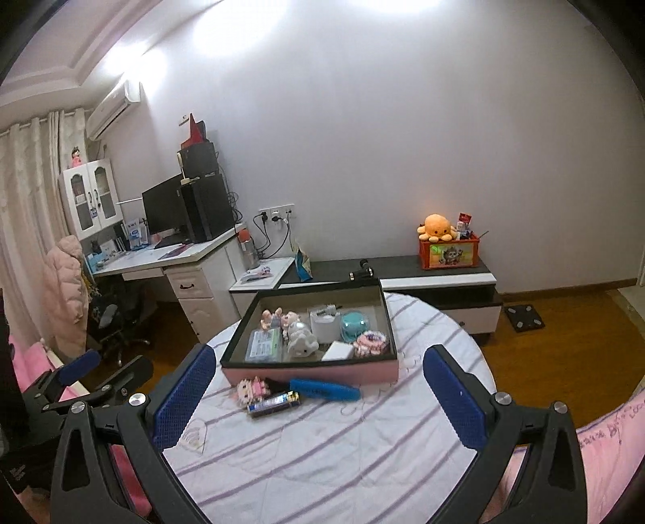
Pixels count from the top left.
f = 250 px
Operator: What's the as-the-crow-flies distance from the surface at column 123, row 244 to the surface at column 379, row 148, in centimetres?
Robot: 246.5 centimetres
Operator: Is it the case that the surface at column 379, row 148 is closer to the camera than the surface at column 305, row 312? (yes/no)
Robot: no
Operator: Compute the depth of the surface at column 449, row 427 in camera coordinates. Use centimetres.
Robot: 24.3 centimetres
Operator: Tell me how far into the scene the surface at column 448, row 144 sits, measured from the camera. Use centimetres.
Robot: 109.8 centimetres
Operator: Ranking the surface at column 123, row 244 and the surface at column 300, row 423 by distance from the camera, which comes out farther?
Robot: the surface at column 123, row 244
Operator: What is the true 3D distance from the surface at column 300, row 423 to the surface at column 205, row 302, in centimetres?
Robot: 115.6 centimetres
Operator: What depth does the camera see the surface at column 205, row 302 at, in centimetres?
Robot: 129.0 centimetres
